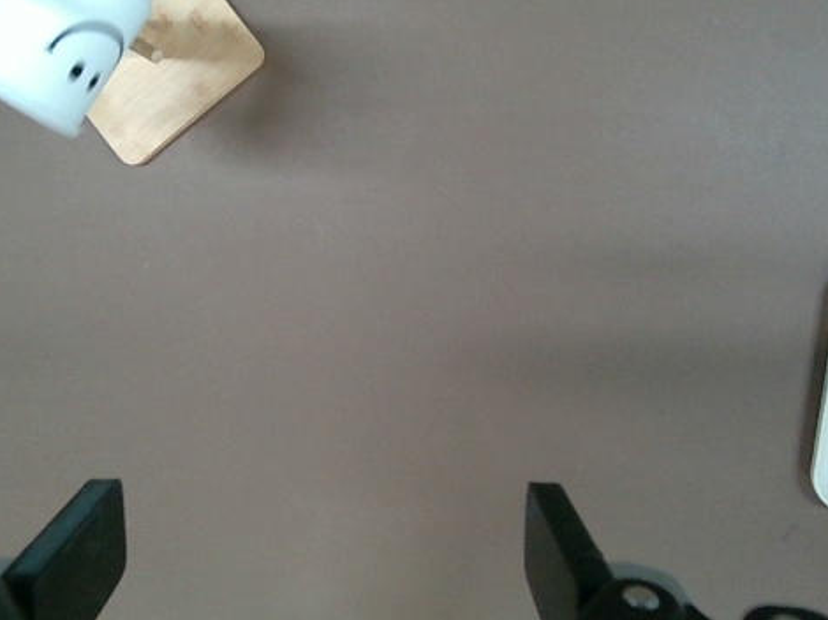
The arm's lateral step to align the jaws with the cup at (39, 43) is fifteen centimetres to the left.
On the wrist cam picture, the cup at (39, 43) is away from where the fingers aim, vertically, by fifteen centimetres up.
